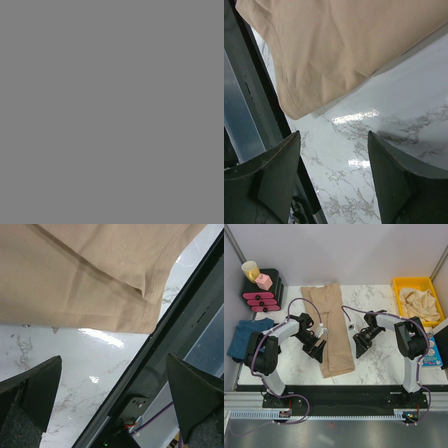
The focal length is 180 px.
Operator: What forward distance along the tool axis separates the fingertips from the tan t-shirt near (341, 46) in metres? Use a full sentence.
Robot: To be level with the tan t-shirt near (341, 46), the gripper must still advance 0.048m.
Operator: Please report the left/right offset of the tan t-shirt near (341, 46) from the gripper. Use metres. Use a full sentence.
Robot: To line the gripper up with the tan t-shirt near (341, 46), it needs to move 0.007m right.
